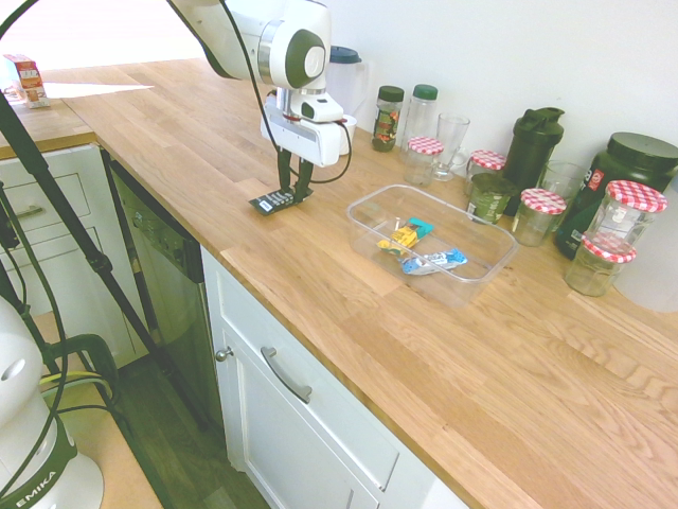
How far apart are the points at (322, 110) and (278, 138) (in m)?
0.14
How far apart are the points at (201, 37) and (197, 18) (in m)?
0.05
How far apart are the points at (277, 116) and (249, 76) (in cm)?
15.2
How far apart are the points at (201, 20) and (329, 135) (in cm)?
25.6
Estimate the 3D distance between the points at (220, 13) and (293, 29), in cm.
10.6
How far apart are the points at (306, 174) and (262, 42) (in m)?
0.26
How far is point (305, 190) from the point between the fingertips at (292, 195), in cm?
3.9
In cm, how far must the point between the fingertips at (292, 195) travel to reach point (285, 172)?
5.0
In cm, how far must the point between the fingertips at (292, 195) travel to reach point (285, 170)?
5.4
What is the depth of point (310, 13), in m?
0.64
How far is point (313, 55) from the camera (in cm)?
62.2
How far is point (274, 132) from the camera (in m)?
0.81
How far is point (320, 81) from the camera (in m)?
0.71
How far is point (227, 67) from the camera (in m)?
0.64
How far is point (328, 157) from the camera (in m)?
0.73
